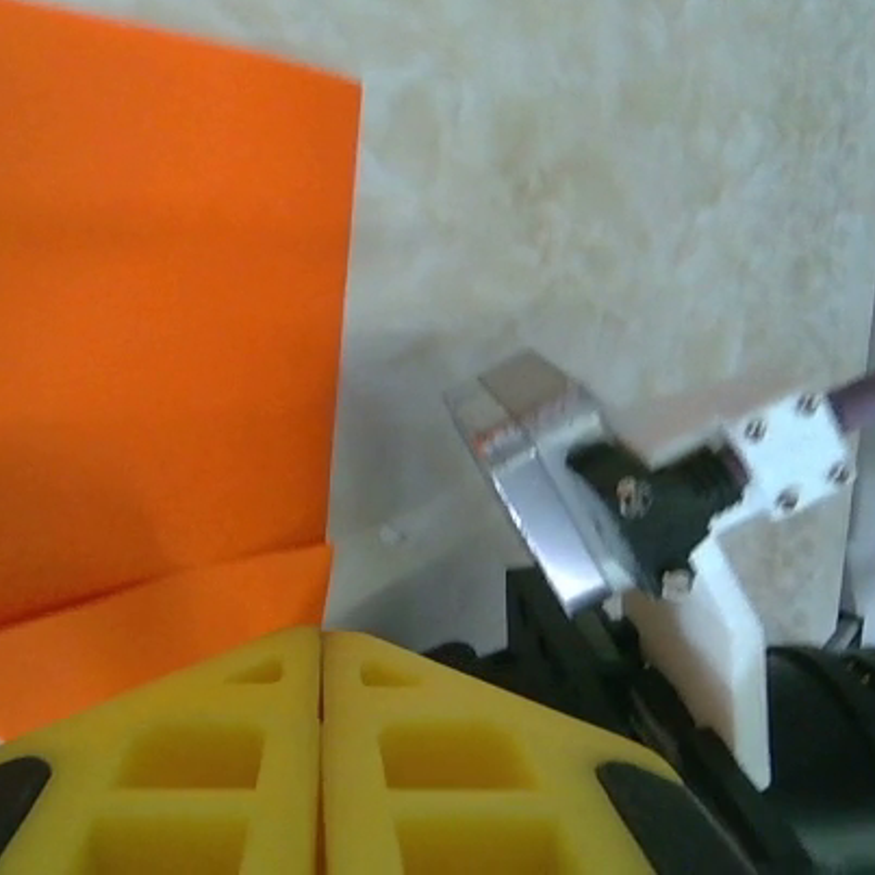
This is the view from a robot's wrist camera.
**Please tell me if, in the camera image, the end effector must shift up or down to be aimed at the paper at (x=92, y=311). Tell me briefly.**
Shift up, then it points at the paper at (x=92, y=311).

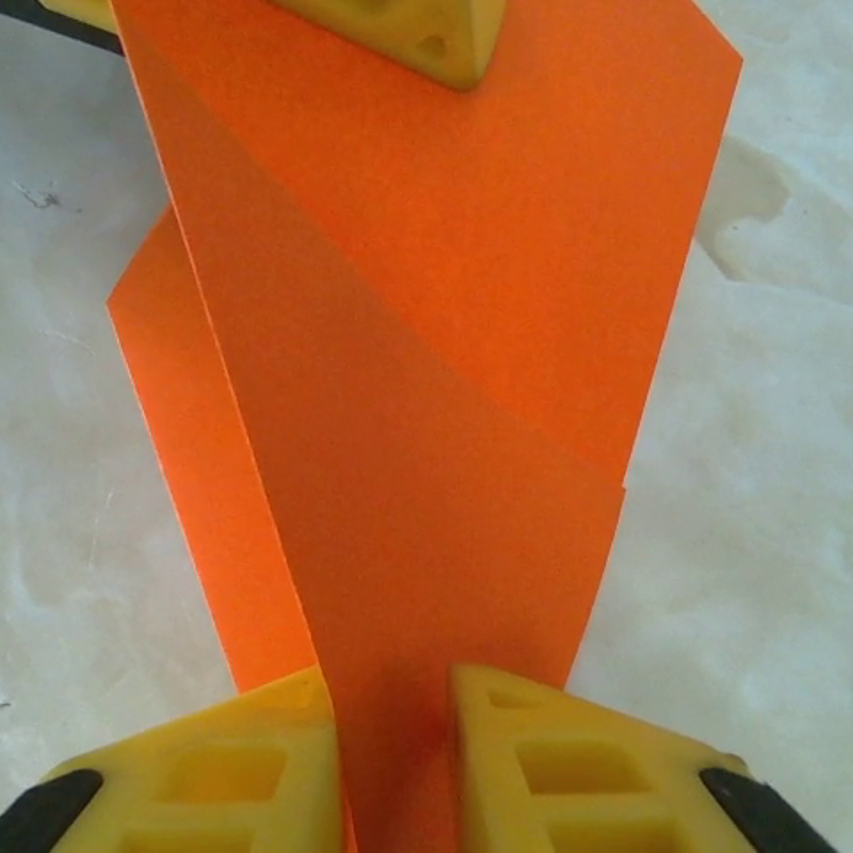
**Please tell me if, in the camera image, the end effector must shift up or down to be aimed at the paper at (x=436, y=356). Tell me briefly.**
Shift up, then it points at the paper at (x=436, y=356).

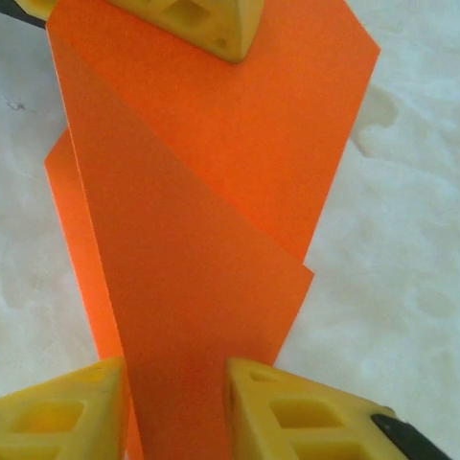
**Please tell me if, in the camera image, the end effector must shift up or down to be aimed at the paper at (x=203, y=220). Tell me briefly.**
Shift up, then it points at the paper at (x=203, y=220).

